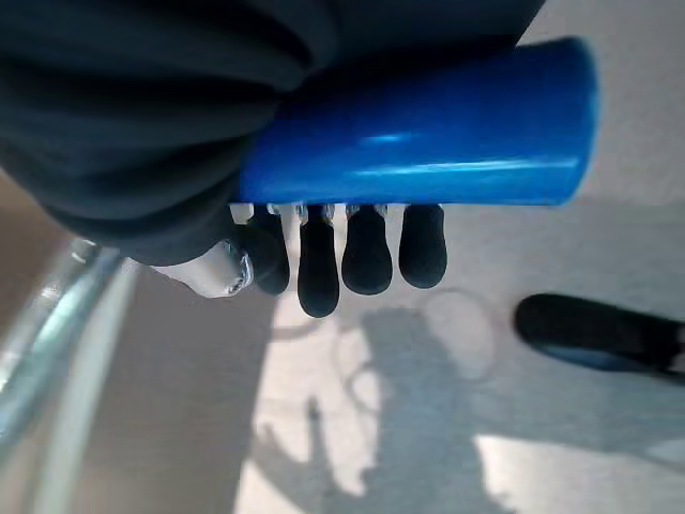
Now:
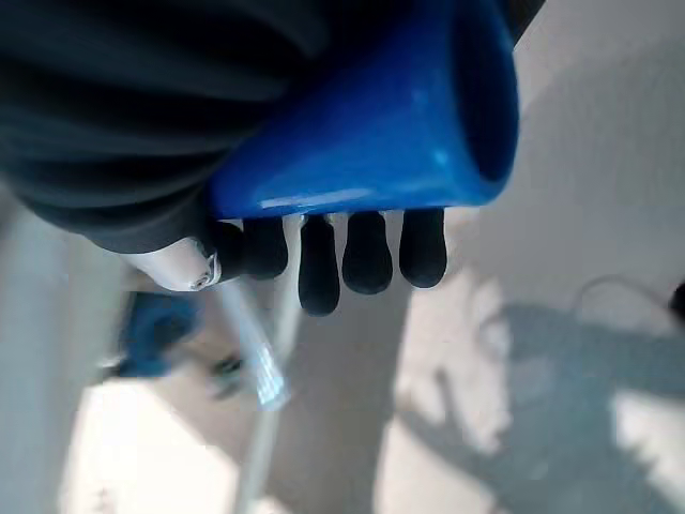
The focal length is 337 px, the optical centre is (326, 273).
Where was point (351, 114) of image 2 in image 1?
moved
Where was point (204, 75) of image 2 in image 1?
on the gripper
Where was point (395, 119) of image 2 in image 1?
moved
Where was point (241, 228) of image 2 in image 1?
moved
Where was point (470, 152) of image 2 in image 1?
on the gripper
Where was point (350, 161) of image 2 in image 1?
moved
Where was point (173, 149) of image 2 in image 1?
on the gripper
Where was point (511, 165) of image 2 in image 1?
on the gripper
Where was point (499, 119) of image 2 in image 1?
on the gripper
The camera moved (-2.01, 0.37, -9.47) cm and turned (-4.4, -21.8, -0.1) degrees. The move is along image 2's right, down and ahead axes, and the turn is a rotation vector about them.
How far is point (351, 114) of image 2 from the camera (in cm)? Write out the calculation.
Match in image 1: it moved, so can't triangulate
Depth by eye ~ 6.2 cm
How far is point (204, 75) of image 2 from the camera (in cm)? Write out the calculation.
Match in image 1: it moves with the camera, so can't triangulate
Depth by eye ~ 5.3 cm
